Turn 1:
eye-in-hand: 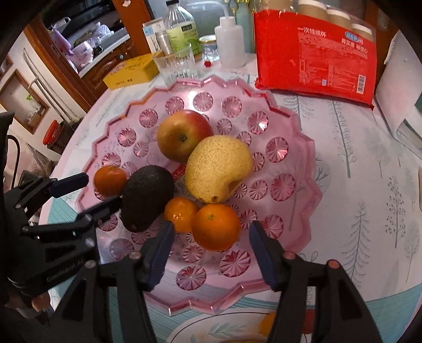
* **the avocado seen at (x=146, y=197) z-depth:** 6.1 inches
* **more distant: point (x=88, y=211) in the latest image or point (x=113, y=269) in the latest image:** point (x=88, y=211) in the latest image
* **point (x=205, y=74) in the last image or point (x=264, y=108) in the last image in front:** point (x=264, y=108) in the last image
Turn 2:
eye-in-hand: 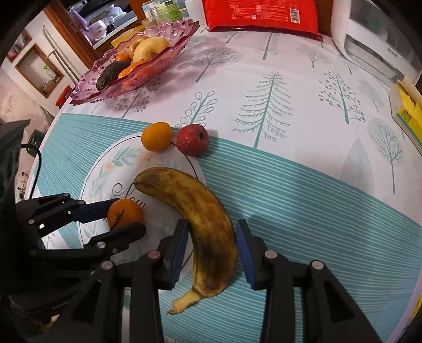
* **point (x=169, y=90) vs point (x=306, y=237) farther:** point (x=169, y=90)
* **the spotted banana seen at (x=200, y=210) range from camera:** 4.6 inches
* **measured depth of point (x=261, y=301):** 4.4 inches
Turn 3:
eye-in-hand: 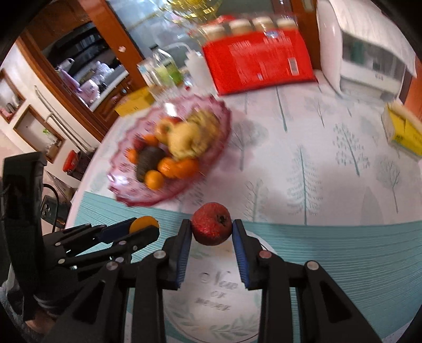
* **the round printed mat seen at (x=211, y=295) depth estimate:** 7.7 inches
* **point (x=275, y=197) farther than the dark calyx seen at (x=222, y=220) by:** 4.8 inches
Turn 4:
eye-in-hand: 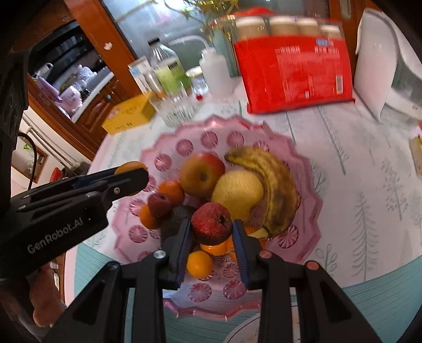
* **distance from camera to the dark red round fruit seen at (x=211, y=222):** 4.4 inches
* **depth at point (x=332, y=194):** 7.9 inches
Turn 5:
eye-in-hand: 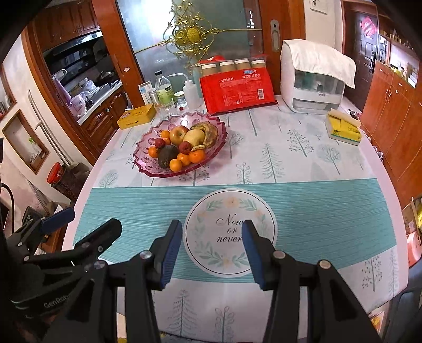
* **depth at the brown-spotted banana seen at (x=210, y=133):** 16.4 inches
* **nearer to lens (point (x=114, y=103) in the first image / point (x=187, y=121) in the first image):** point (x=187, y=121) in the first image
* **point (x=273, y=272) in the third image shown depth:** 2.5 inches
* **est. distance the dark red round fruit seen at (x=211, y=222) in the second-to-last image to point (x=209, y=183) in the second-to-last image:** 4.1 inches
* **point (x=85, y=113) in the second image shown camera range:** 10.4 inches
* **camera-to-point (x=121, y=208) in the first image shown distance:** 6.2 inches
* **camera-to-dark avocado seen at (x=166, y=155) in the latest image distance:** 16.5 inches
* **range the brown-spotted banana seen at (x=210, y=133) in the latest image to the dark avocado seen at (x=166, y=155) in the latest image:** 5.2 inches
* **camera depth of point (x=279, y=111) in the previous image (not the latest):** 11.9 inches
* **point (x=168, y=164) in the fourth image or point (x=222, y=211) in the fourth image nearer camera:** point (x=222, y=211) in the fourth image
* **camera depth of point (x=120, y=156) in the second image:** 7.5 inches
